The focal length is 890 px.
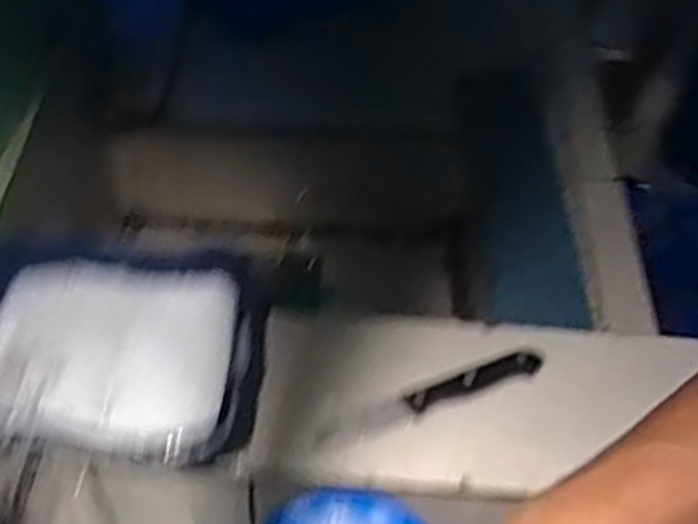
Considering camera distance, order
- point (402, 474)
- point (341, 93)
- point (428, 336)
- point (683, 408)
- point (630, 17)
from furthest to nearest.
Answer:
point (630, 17), point (341, 93), point (428, 336), point (402, 474), point (683, 408)

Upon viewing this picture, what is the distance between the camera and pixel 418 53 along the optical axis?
114.0 cm

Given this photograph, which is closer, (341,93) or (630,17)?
(341,93)

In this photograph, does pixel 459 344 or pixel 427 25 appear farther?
pixel 427 25

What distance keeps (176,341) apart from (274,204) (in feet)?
1.806

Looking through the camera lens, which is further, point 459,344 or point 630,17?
point 630,17

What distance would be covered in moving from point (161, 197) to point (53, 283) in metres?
0.547

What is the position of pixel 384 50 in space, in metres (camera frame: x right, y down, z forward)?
(0.045, -0.270, 1.130)

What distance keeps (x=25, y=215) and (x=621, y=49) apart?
5.020 feet

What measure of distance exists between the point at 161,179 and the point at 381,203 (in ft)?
0.948

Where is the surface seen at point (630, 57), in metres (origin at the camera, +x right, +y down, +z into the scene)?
(0.580, -0.425, 1.890)

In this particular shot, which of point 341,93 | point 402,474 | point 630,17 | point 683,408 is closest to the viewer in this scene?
point 683,408

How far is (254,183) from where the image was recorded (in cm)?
114.8

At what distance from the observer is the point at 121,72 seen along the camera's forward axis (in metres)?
1.080

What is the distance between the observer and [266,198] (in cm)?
116.2

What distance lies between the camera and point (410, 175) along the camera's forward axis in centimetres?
111.1

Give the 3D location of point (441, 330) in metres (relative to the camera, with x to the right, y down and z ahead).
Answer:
(0.070, 0.052, 0.698)

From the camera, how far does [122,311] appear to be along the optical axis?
63.4 centimetres

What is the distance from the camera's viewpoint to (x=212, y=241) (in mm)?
1189

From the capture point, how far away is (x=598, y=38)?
185.1cm

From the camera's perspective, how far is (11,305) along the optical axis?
0.618m

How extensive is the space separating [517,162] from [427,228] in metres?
0.140

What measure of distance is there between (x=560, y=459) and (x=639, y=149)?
56.36 inches
